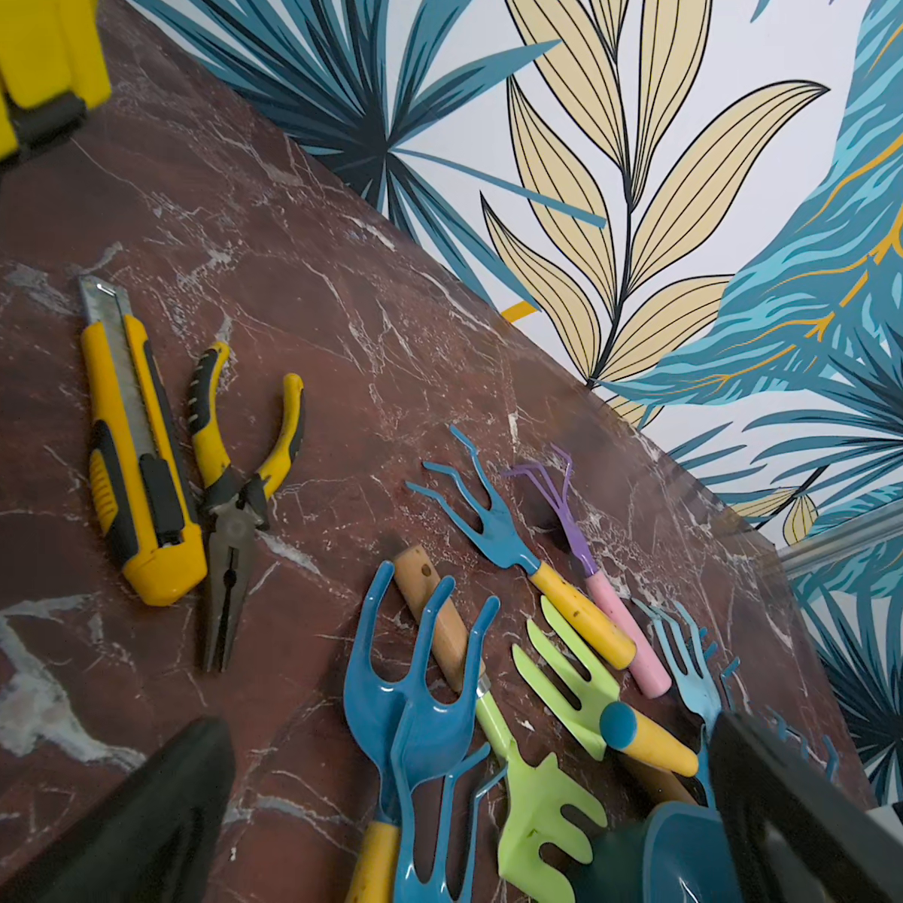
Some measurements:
Question: The utility knife near (138, 446) closer than 50 centimeters to the fingertips?
Answer: yes

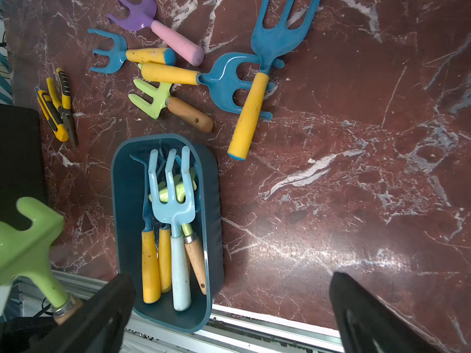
Question: The green rake near (3, 238) closer than 32 centimeters to the fingertips?
Answer: yes

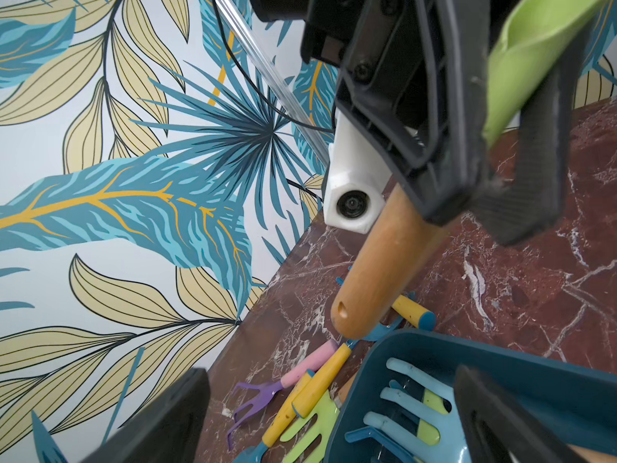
Question: The tray near (521, 360) closer than 11 centimeters to the fingertips?
Answer: no

